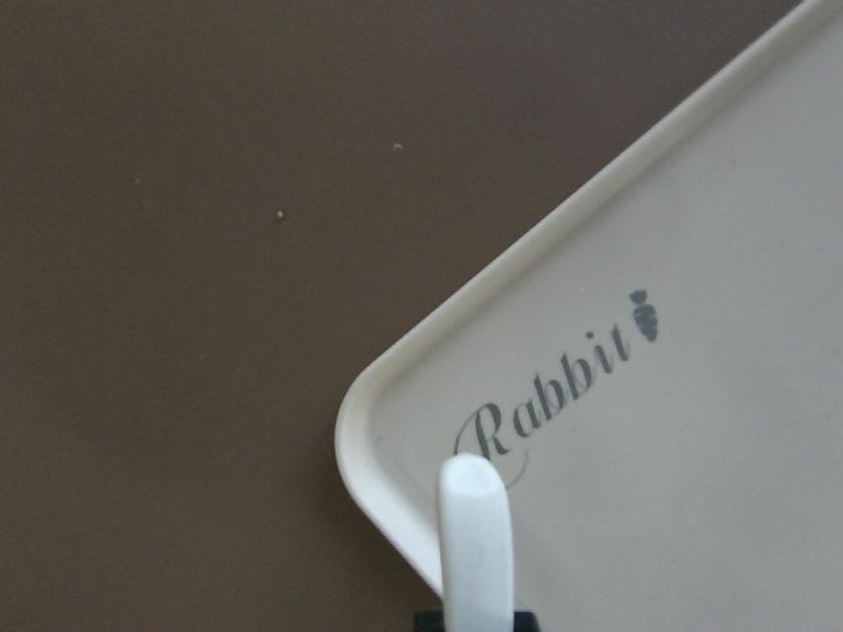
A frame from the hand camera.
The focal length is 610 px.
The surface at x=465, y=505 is 8.4 centimetres above the table.
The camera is 20.4 centimetres above the table.
